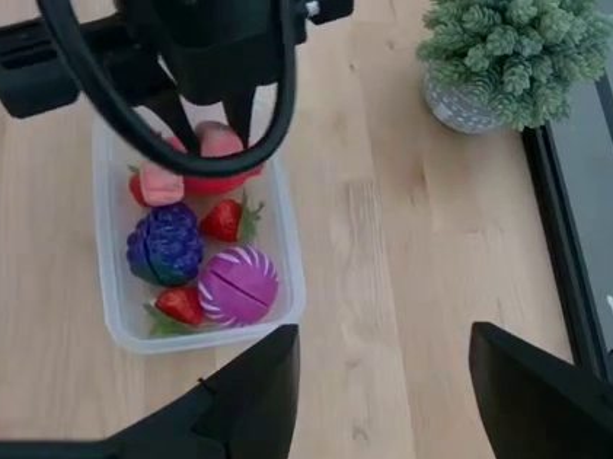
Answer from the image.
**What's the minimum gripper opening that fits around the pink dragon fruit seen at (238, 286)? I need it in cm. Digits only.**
5.1

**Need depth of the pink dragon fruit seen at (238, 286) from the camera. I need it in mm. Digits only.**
304

